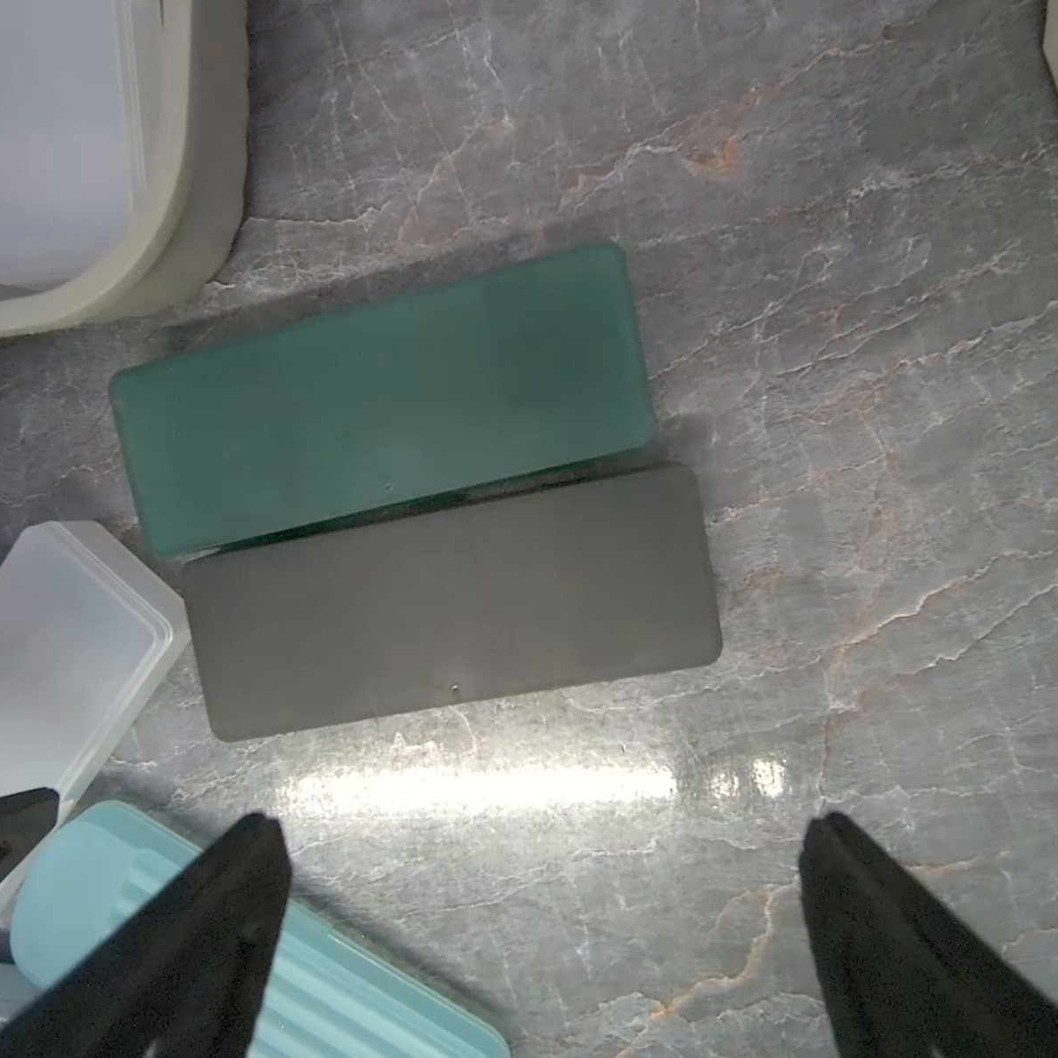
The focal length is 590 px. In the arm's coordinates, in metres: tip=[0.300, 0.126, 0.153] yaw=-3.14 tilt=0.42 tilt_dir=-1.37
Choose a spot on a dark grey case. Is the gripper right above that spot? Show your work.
Dark grey case: at (455, 604)
Going straight down, the gripper lands at: (565, 654)
Gap right in the picture ≈ -0.039 m
Gap up in the picture ≈ 0.016 m
Picture right, in the arm's axes = (cos(yaw), sin(yaw)) = (cos(-3.14), sin(-3.14)) = (-1.000, -0.002)
Picture up, in the arm's axes = (-sin(yaw), cos(yaw)) = (0.002, -1.000)
Move = gap right × picture right + gap up × picture up = -0.039 × (-1.000, -0.002) + 0.016 × (0.002, -1.000) = (0.039, -0.016) m
New position = tip + move = (0.300, 0.126) + (0.039, -0.016) = (0.339, 0.110) m
Distance to move = √(0.039² + (-0.016)²) = 0.042 m
Lined up (within 0.02 m)? 0.042 ≥ 0.02, so no
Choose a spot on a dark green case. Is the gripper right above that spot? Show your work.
Dark green case: at (382, 402)
Going straight down, the gripper lands at: (565, 654)
Gap right in the picture ≈ -0.065 m
Gap up in the picture ≈ 0.082 m
Picture right, in the arm's axes = (cos(yaw), sin(yaw)) = (cos(-3.14), sin(-3.14)) = (-1.000, -0.002)
Picture up, in the arm's axes = (-sin(yaw), cos(yaw)) = (0.002, -1.000)
Move = gap right × picture right + gap up × picture up = -0.065 × (-1.000, -0.002) + 0.082 × (0.002, -1.000) = (0.065, -0.082) m
New position = tip + move = (0.300, 0.126) + (0.065, -0.082) = (0.365, 0.044) m
Distance to move = √(0.065² + (-0.082)²) = 0.105 m
Lined up (within 0.02 m)? 0.105 ≥ 0.02, so no
